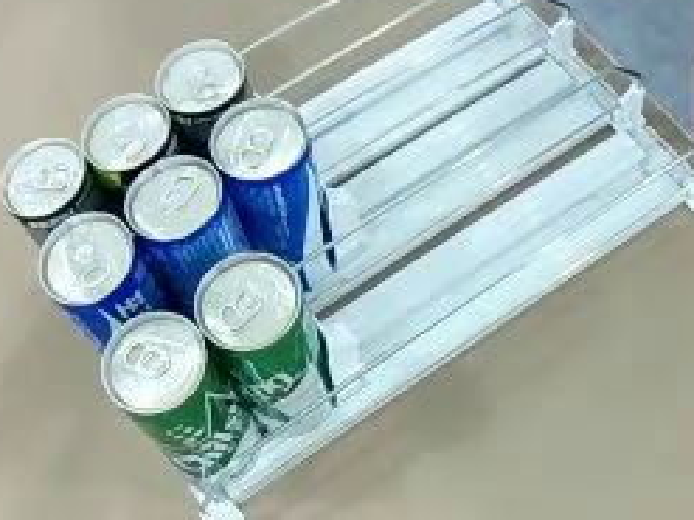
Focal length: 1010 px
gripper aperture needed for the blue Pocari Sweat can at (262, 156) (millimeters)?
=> 45mm.
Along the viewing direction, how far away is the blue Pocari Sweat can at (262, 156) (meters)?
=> 0.500m.
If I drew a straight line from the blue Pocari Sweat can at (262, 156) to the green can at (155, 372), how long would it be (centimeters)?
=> 12.5cm.
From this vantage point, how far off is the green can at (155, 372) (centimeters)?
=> 45.2cm.
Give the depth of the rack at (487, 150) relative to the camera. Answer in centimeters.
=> 66.0cm.
